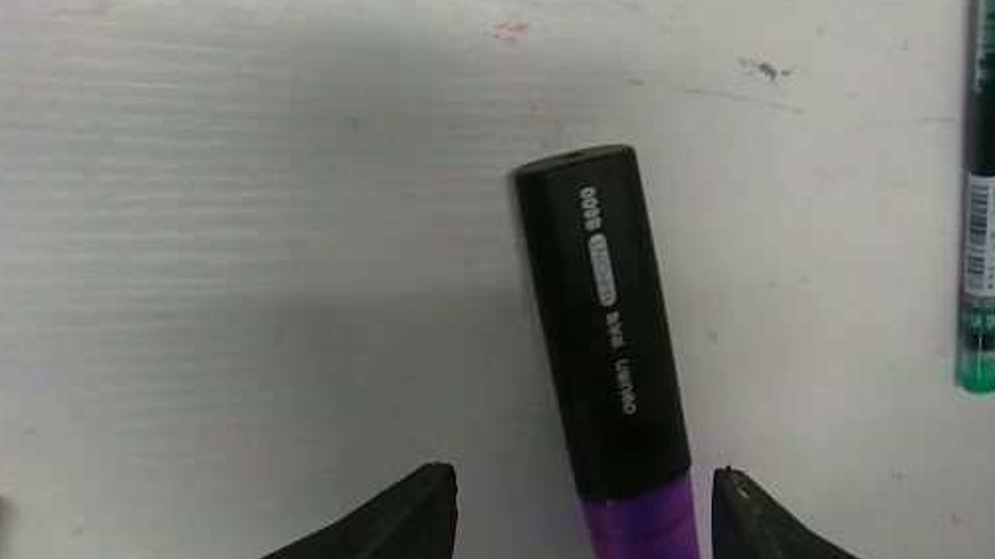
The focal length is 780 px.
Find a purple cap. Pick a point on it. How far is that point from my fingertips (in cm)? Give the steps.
Where the fingertips would meet: pixel (579, 482), depth ≈ 14.9 cm
Purple cap: pixel (643, 542), depth ≈ 18.2 cm
Ahead = object depth - fingertip depth = 18.2 - 14.9 = 3.3 cm
Right of the fingertips ≈ 1.4 cm
Down from the fingertips ≈ 1.8 cm
Total distance = √(ahead² + right² + down²) = √(3.3² + 1.4² + 1.8²) = 4.0 cm
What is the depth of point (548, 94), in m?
0.146
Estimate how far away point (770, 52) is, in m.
0.154
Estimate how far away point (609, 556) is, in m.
0.185
